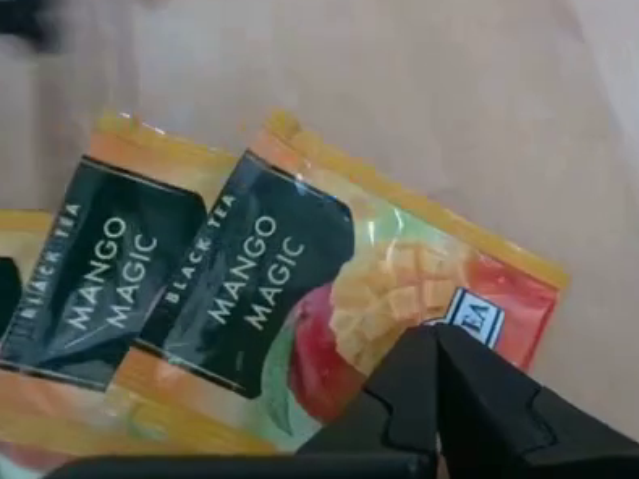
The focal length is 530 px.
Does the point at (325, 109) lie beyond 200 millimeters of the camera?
no
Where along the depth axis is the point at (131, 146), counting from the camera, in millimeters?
123
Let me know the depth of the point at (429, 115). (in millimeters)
130
